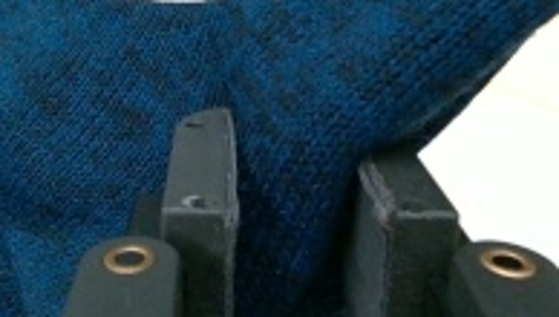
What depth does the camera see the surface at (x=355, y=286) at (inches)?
3.4 inches

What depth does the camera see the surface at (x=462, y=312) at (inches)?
2.7 inches

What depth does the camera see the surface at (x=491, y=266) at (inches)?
2.8 inches

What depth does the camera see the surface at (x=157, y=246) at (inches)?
2.7 inches

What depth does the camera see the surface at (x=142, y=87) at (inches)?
4.6 inches

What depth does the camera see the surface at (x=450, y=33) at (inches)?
3.2 inches

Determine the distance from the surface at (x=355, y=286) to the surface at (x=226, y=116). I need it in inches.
1.2 inches

